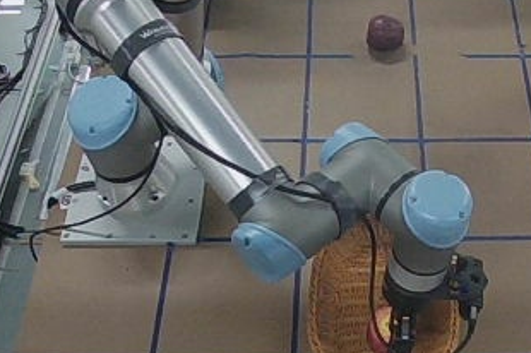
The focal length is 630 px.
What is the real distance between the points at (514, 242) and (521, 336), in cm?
18.9
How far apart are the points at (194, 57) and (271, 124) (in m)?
0.650
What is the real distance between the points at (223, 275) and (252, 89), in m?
0.459
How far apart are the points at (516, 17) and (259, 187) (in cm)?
105.6
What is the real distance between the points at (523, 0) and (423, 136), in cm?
49.1
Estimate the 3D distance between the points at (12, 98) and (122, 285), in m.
1.532
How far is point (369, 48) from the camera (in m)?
1.424
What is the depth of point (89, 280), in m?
1.138
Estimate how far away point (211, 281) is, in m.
1.137
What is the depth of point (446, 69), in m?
1.394
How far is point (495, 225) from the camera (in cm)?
119.5
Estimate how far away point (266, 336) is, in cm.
108.3
